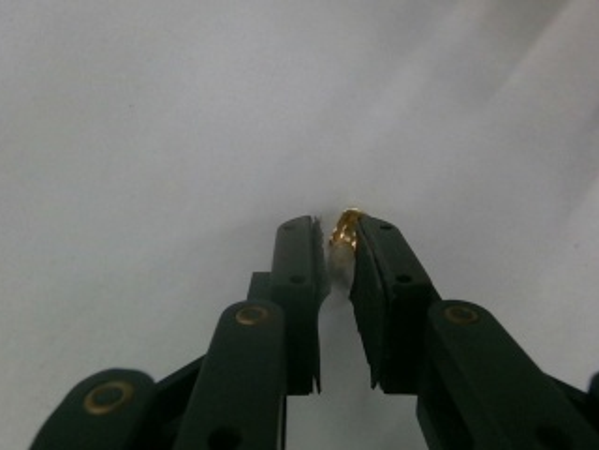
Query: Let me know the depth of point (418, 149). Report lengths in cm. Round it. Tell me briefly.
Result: Depth: 12 centimetres.
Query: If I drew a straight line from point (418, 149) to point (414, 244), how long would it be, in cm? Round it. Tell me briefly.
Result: Looks like 3 centimetres.
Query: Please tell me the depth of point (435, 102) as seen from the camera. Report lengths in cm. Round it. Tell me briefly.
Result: Roughly 12 centimetres.
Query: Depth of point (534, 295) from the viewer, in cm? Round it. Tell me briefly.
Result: Close to 12 centimetres.
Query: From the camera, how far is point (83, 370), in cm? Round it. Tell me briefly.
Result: Approximately 11 centimetres.
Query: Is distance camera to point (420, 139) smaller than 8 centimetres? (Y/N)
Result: N
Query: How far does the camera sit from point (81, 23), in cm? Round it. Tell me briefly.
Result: 11 centimetres from the camera.
